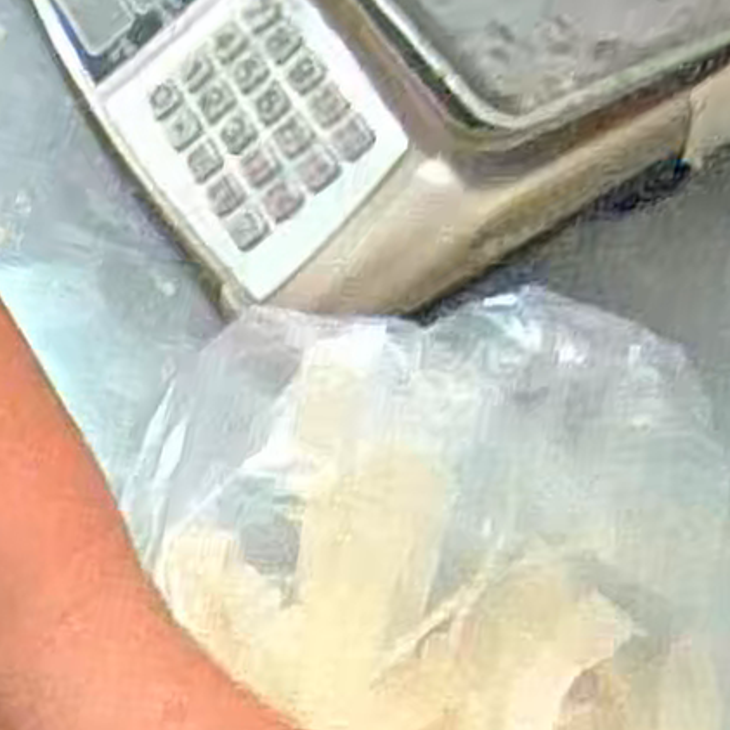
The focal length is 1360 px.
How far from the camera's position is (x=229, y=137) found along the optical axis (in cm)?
59.9

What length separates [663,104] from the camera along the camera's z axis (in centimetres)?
57.2

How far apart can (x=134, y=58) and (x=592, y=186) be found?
0.223 m

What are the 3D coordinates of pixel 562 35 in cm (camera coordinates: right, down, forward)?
(7.8, -13.1, 55.0)

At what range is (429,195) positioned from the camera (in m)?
0.562

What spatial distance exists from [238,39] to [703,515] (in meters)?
0.291

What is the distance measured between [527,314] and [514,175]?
0.126 metres

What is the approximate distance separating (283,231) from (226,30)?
0.106 m

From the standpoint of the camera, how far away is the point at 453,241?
22.26 inches

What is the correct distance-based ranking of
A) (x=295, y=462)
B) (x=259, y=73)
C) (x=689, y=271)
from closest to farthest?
1. (x=295, y=462)
2. (x=259, y=73)
3. (x=689, y=271)

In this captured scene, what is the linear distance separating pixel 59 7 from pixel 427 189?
0.236 metres

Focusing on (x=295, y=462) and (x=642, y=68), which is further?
(x=642, y=68)

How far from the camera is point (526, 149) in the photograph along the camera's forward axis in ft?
1.828

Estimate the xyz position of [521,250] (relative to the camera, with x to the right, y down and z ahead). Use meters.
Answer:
(0.064, -0.048, 0.573)

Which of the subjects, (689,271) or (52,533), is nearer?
(52,533)

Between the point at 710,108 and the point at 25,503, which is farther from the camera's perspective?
the point at 710,108

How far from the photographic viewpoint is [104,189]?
2.115 ft

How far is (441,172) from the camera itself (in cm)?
56.2

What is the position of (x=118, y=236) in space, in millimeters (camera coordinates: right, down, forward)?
(-116, -61, 633)

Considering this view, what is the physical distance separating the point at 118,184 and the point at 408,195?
155mm

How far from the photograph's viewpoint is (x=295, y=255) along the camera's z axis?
1.882 feet

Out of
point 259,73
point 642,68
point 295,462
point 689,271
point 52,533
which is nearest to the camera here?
point 52,533

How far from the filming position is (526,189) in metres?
0.557
